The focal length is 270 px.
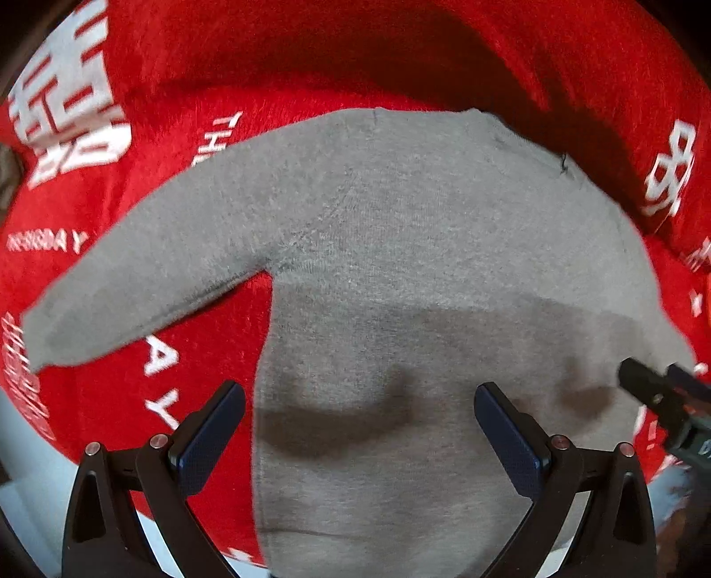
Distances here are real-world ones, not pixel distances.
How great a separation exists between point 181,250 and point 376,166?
0.153m

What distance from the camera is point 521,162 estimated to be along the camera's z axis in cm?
20.2

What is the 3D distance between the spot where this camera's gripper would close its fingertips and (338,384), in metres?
0.034

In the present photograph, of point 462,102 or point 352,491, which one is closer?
point 352,491

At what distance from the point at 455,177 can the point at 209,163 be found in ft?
0.640

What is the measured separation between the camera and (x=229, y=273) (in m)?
0.165

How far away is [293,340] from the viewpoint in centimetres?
16.4

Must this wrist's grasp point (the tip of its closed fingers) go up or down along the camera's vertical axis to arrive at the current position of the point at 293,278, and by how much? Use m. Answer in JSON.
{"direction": "up", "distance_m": 0.047}

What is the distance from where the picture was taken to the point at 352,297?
0.560ft

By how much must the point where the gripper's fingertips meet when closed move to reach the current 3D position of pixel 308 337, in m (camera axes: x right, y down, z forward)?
(-0.030, -0.011, 0.034)

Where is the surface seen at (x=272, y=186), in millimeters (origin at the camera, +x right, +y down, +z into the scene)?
(-60, -79, 176)

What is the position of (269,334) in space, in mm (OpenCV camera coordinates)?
(-55, 23, 166)

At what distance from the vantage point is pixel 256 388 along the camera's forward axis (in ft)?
0.516

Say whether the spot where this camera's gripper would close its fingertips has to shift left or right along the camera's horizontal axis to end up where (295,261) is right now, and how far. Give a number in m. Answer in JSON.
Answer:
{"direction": "left", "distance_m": 0.039}

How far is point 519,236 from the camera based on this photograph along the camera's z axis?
0.183 meters

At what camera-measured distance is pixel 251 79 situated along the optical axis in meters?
0.207

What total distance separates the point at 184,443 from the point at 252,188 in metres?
0.167

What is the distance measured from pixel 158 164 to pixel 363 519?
354 millimetres

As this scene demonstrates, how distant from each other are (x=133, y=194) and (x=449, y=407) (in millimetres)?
335

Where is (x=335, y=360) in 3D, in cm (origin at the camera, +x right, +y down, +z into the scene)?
(-1.3, 3.7, 16.1)

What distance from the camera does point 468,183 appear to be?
18.8 centimetres

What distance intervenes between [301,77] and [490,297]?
26.9cm

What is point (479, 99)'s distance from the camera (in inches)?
7.79
